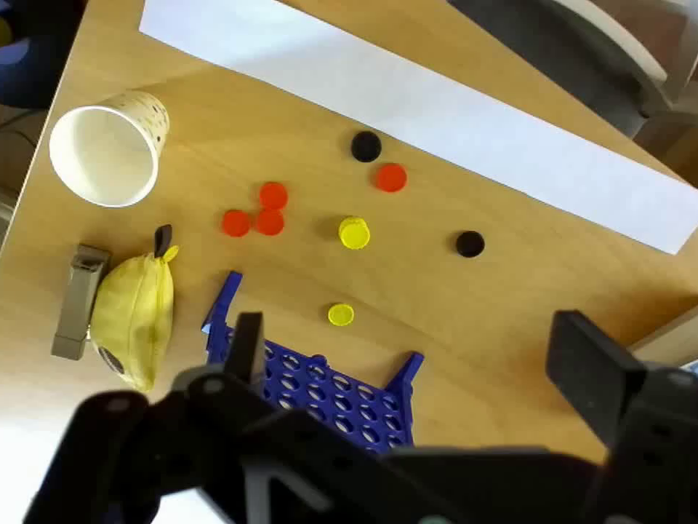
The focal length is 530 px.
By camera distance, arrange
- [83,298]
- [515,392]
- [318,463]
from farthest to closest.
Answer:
[515,392]
[83,298]
[318,463]

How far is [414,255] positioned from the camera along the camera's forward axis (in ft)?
2.079

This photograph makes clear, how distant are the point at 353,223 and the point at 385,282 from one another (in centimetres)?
9.8

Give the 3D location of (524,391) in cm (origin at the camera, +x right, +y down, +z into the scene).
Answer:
(24.0, 17.9, 75.3)

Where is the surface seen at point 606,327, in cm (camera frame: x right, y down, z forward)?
(32.3, 8.3, 69.9)

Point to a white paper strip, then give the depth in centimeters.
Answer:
(423, 109), 54.2 centimeters

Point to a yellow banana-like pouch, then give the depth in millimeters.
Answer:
[135, 321], 610 millimeters

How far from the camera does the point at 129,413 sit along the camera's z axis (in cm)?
10.0

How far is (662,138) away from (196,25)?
1.426 m

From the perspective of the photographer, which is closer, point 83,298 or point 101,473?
point 101,473

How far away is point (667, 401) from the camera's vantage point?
0.371ft

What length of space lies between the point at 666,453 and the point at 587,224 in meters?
0.576

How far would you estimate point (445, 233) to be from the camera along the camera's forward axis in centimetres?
62.0

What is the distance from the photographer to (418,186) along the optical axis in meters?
0.589

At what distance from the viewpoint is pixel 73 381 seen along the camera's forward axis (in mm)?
717

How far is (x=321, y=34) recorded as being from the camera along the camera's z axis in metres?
0.502

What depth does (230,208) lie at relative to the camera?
0.592 metres

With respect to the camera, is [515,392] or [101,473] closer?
[101,473]

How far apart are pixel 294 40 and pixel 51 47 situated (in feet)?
3.202
